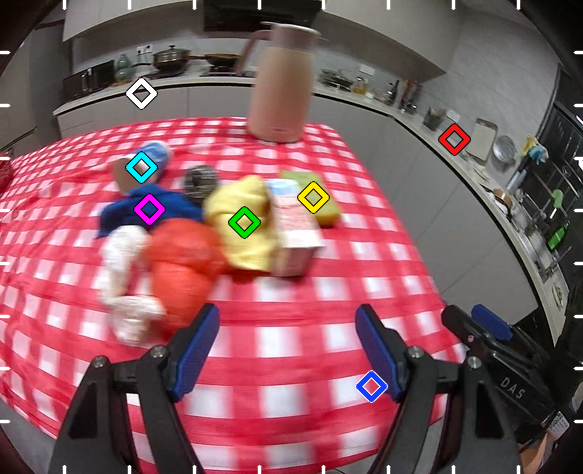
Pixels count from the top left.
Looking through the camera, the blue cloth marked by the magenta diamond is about 0.21 m away.
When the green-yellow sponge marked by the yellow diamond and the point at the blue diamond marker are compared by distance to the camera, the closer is the point at the blue diamond marker.
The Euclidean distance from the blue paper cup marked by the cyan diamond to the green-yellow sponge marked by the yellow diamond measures 0.24 m.
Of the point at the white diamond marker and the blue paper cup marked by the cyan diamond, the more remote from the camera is the point at the white diamond marker.
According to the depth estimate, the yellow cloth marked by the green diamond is 0.23 m from the camera.
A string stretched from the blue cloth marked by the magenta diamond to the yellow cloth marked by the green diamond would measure 0.11 m.
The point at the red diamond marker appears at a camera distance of 1.43 m.
